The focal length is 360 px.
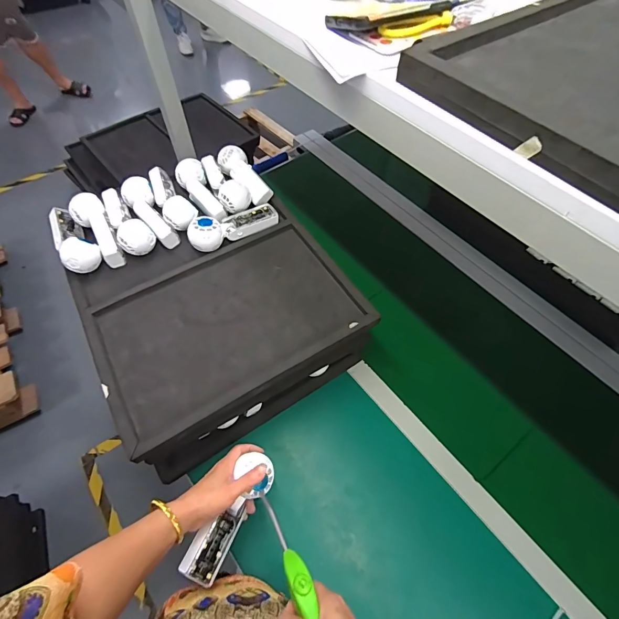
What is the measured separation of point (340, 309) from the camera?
61.9cm

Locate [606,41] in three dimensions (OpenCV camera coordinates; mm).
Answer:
(313, -284, 379)

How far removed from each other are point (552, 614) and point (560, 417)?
436mm

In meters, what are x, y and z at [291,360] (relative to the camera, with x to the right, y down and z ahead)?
(-0.027, 0.079, 0.558)

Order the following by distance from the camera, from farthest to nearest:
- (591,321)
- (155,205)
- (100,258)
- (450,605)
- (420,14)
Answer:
(591,321), (155,205), (100,258), (450,605), (420,14)

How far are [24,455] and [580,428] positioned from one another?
1746mm

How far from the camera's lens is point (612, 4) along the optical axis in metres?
0.43

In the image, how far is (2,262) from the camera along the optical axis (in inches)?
71.55

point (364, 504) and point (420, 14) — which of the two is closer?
point (420, 14)

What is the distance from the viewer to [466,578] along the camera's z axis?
1.821 feet

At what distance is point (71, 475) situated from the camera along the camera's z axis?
4.479 ft

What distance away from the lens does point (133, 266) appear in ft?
2.23

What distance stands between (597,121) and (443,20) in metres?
0.21

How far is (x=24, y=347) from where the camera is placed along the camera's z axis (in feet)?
5.55

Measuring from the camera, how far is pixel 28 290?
1820mm

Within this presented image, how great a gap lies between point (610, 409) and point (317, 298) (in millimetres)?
681

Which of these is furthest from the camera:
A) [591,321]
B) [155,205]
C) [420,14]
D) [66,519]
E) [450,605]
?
[66,519]

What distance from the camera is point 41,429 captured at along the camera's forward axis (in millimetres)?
1391

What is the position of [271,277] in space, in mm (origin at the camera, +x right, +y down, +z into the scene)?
(-69, -59, 664)

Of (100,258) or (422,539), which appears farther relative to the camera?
(100,258)

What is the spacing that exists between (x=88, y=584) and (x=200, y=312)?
1.218ft

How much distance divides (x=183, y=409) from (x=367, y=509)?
1.152ft
